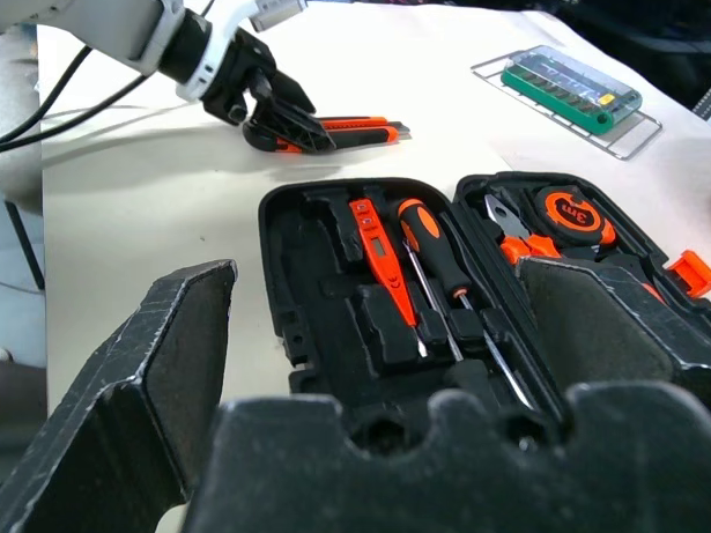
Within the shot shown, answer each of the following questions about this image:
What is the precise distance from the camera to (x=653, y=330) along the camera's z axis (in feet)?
0.206

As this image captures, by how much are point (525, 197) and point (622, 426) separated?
0.322 m

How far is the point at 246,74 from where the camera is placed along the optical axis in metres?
0.322

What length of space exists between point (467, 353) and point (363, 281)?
0.076 meters

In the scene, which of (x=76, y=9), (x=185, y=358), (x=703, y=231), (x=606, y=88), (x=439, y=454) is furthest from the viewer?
(x=606, y=88)

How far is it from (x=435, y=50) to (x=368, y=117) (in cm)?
26.2

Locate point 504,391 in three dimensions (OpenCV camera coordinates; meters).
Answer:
(0.079, 0.067, 0.245)

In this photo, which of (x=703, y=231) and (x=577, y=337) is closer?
(x=577, y=337)

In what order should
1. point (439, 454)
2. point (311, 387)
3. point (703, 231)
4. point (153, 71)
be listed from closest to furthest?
1. point (439, 454)
2. point (311, 387)
3. point (153, 71)
4. point (703, 231)

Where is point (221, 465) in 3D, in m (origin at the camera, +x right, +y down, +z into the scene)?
(-0.014, 0.021, 0.048)

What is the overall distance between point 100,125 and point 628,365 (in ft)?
1.308

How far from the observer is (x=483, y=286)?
0.285 m

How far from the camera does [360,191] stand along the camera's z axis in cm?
32.6

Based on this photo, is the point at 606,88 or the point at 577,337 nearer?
the point at 577,337

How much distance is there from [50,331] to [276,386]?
4.86 inches

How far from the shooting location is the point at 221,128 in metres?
0.385

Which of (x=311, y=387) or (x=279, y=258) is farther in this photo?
(x=279, y=258)

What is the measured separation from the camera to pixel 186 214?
1.022 feet

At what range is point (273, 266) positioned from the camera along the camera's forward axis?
0.879 ft

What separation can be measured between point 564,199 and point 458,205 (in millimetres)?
93

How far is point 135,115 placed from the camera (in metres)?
0.374

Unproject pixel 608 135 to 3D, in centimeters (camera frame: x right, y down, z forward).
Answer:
(29.3, -15.1, 52.8)

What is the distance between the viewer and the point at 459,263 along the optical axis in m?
0.302
